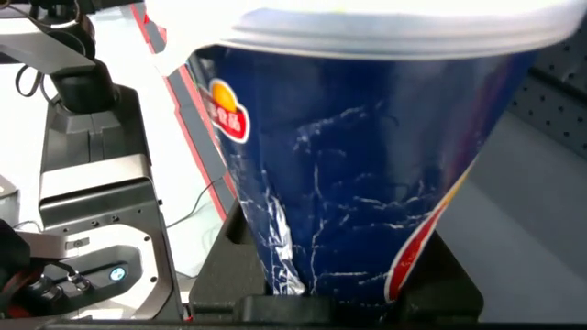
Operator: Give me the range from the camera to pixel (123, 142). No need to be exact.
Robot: About 44 cm
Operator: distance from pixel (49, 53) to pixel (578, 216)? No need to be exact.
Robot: About 68 cm
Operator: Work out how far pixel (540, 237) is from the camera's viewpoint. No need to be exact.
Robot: About 30 cm
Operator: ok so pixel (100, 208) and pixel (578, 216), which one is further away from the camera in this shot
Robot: Pixel (100, 208)
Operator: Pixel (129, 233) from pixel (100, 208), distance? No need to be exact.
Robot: About 6 cm
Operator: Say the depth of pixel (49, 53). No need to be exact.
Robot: About 40 cm
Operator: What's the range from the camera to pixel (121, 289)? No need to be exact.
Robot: About 34 cm
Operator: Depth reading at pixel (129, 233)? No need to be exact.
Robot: About 36 cm
